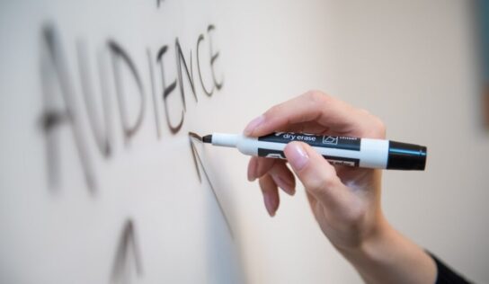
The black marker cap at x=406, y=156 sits 0.191 m from the camera.
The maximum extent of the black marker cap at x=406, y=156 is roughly 0.020 m.
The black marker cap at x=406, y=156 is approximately 0.014 m in width.
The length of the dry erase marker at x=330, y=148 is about 0.124 m.
